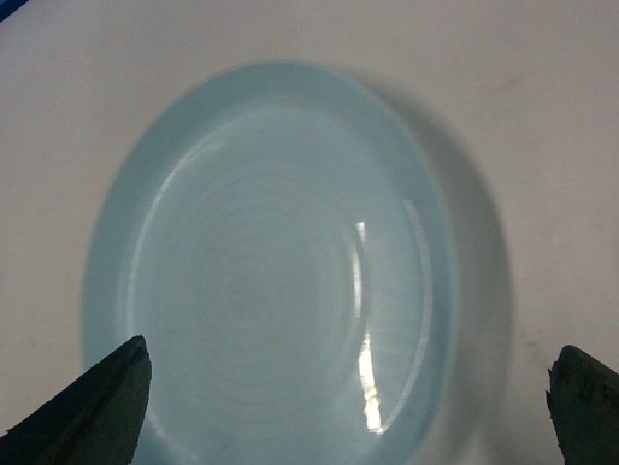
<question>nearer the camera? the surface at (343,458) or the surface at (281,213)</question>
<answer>the surface at (343,458)</answer>
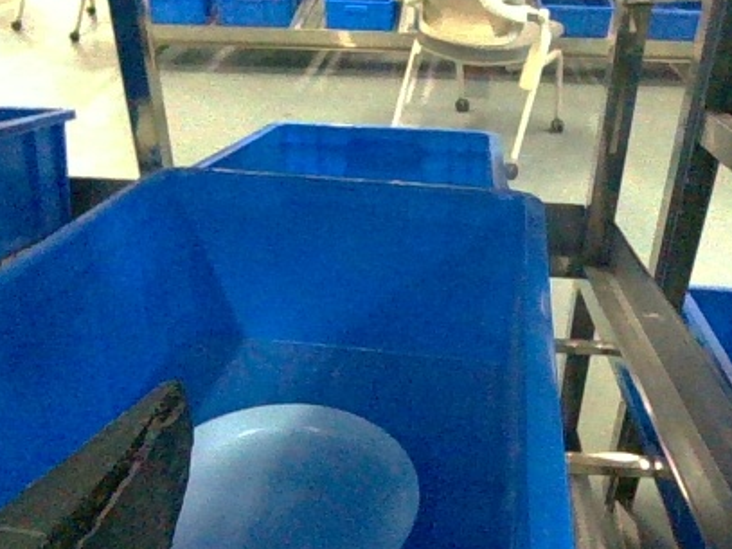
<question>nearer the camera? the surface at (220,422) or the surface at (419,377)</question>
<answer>the surface at (220,422)</answer>
